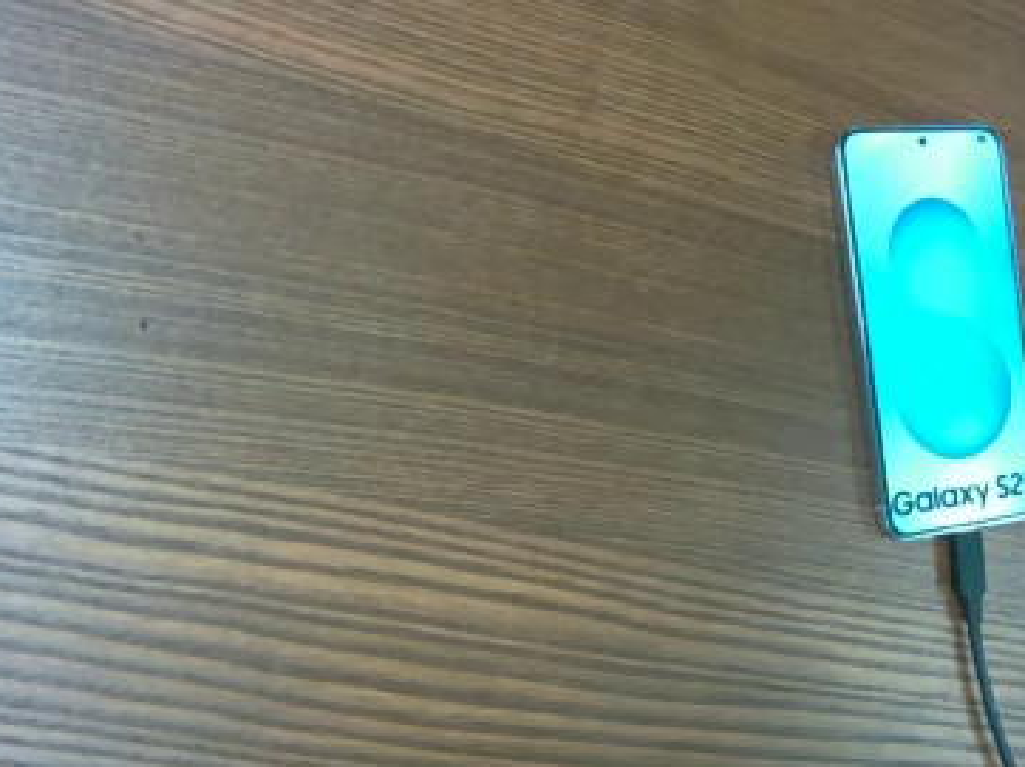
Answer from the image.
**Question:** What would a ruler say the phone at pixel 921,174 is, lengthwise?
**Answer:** 144 mm

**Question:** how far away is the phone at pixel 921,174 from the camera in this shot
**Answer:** 328 mm

